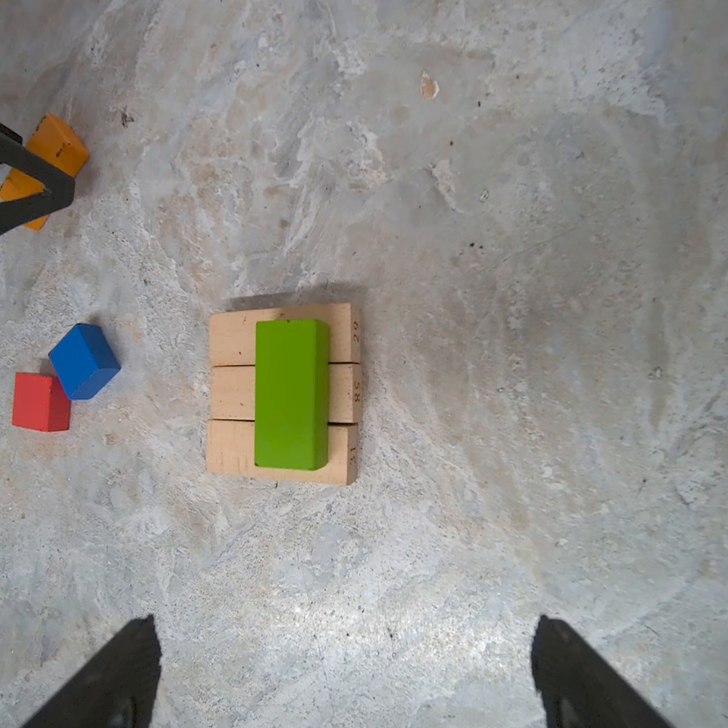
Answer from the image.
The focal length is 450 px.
[request] If the green brick seen at [292, 371] and the blue cube seen at [85, 362] swapped places, would the green brick seen at [292, 371] end up farther right in the picture? Answer in JSON.
[reply] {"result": "no"}
[request] If the green brick seen at [292, 371] were mistakenly moved to exactly where the red cube seen at [40, 413] is, would it shift to the right or left? Answer in JSON.
[reply] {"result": "left"}
[request] To nudge the blue cube seen at [85, 362] with the gripper, which way should the gripper head, left or right, from the camera's view? Answer in JSON.
[reply] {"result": "left"}
